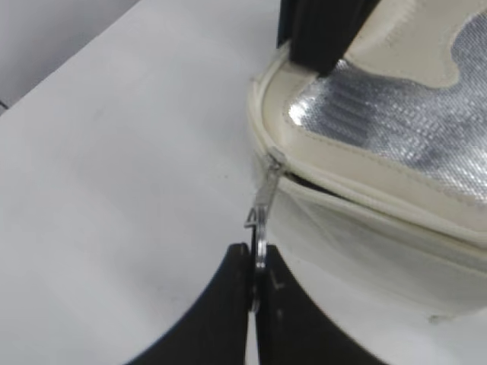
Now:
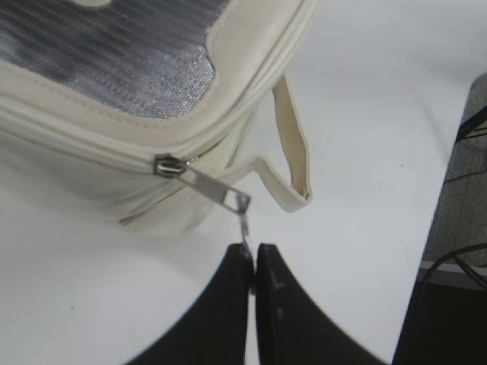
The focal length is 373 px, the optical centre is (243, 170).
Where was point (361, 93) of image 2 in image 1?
out of view
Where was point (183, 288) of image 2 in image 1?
out of view
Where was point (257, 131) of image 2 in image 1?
out of view
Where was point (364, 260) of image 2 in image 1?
out of view
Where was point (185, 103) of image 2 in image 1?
out of view
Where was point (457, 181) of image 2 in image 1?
out of view
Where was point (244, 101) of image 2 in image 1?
out of view
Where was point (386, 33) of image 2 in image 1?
out of view
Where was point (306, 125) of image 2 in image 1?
out of view
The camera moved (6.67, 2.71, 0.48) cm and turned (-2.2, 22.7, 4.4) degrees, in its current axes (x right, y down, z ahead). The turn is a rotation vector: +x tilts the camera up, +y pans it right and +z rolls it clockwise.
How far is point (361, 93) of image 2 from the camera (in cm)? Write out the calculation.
Same point in image 1: out of view, so can't triangulate
Depth ≈ 33.5 cm
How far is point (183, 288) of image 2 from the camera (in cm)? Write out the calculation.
Same point in image 1: out of view, so can't triangulate
Depth ≈ 24.4 cm
